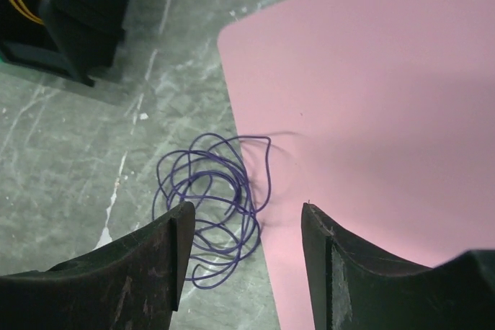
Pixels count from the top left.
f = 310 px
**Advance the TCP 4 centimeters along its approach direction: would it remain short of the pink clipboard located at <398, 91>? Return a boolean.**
true

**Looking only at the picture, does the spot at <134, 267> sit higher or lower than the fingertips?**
The spot at <134, 267> is lower in the picture.

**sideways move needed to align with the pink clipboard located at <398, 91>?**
The left/right gap between the gripper fingers and the pink clipboard located at <398, 91> measures 10.2 centimeters right.

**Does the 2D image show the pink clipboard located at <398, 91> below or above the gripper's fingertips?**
In the 2D image, the pink clipboard located at <398, 91> is above the gripper's fingertips.

